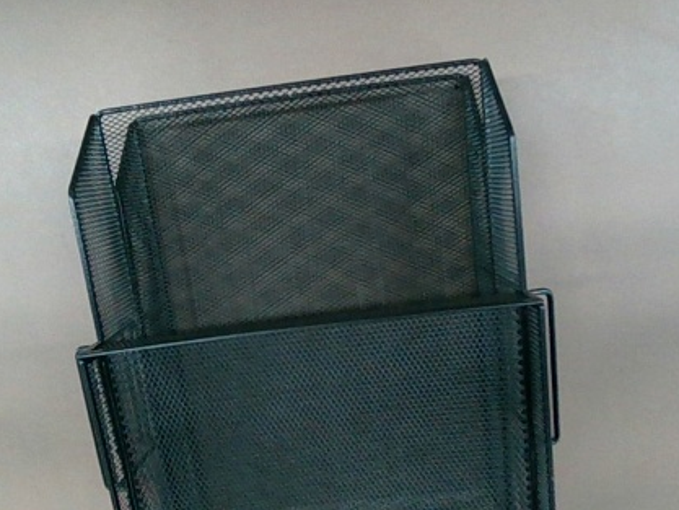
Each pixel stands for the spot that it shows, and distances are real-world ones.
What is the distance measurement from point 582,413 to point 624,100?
23.2 cm

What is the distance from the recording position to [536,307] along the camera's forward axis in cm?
33.7

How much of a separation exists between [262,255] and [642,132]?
0.932ft

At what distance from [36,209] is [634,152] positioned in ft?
1.443

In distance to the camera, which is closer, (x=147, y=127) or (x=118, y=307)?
(x=118, y=307)

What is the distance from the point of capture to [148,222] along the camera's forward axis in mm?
460

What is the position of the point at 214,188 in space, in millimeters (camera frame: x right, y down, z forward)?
(-92, -48, 463)

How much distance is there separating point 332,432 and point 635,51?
0.347 meters

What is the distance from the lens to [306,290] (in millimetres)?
474

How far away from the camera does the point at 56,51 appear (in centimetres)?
45.5

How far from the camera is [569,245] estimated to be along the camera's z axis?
0.471 metres

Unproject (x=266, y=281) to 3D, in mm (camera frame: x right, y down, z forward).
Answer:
(-56, 20, 472)

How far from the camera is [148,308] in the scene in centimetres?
44.3

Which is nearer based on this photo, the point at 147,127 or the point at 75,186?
the point at 75,186

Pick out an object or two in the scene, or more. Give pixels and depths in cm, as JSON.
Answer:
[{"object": "basket", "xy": [319, 401], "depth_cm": 47.4}]

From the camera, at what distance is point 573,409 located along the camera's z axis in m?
0.487

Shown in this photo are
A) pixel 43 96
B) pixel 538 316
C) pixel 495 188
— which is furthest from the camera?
pixel 43 96

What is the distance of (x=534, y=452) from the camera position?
0.367 m
